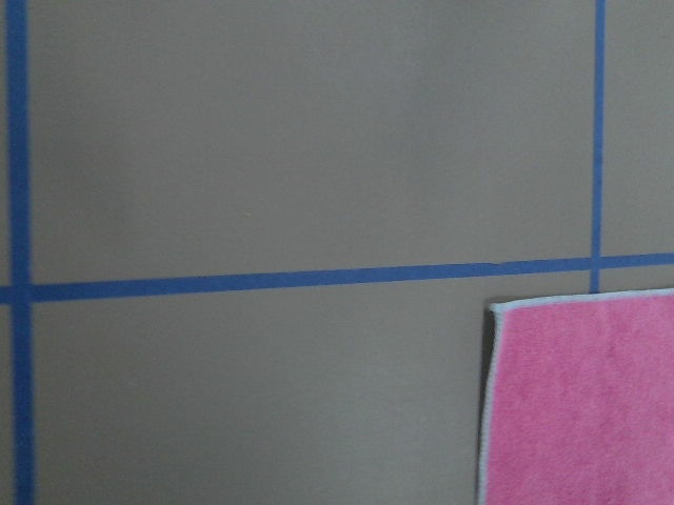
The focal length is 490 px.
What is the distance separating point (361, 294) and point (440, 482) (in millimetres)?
152

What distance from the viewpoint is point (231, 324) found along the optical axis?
0.958 ft

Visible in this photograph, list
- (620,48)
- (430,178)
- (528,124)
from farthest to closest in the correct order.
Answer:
(620,48), (528,124), (430,178)

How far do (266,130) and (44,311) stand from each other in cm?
15.7

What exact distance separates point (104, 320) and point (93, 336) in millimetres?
10

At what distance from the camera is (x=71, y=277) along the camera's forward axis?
0.261 meters

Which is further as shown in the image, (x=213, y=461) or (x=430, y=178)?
(x=430, y=178)

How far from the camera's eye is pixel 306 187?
302 millimetres

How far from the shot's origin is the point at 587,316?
38.6cm

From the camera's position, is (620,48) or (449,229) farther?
(620,48)

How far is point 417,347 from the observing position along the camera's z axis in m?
0.336

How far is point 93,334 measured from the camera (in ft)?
0.875

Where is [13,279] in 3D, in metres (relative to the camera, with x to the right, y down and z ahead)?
(-0.167, 0.013, 0.252)

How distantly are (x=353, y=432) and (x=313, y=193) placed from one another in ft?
0.524

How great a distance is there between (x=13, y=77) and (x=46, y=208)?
0.221 ft

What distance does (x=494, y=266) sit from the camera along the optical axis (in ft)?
1.160

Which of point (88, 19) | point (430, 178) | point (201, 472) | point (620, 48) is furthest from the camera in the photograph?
point (620, 48)

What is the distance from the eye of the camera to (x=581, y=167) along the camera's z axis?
1.228ft

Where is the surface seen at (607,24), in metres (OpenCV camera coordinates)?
(0.207, -0.177, 0.373)

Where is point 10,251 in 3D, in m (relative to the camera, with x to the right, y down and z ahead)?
(-0.168, -0.001, 0.251)

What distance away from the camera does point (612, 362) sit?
39.8cm

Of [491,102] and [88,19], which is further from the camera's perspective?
[491,102]

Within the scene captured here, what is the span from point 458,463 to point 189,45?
328 mm
